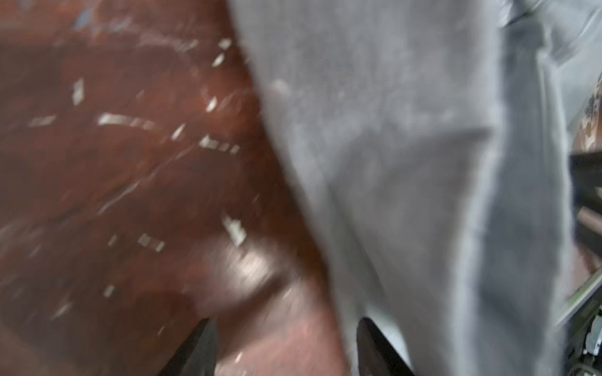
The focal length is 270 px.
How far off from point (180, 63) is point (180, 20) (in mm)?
13

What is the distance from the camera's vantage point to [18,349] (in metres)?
0.075

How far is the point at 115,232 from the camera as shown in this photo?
83 millimetres

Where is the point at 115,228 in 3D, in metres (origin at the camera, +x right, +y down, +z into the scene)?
(-0.060, 0.012, 0.083)

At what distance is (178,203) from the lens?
0.299 feet

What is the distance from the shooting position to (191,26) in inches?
3.40

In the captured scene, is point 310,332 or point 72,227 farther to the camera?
point 310,332

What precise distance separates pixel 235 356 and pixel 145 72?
10.5 centimetres

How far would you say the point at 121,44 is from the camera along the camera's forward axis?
0.078 m

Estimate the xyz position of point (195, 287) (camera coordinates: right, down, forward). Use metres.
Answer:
(-0.039, 0.034, 0.098)

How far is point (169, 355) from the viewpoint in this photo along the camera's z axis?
0.315 feet

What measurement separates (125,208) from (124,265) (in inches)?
0.71

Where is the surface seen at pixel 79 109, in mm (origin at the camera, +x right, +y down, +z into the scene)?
(-65, -22, 75)

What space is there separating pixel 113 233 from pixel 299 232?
0.068 meters

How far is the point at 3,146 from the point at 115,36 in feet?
0.135

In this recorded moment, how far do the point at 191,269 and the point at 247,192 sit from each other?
0.033 meters

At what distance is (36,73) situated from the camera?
2.72 inches

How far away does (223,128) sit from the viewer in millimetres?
95

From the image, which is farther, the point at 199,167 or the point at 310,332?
the point at 310,332

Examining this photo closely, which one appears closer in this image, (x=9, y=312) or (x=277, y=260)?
(x=9, y=312)

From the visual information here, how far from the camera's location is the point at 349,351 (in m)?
0.140
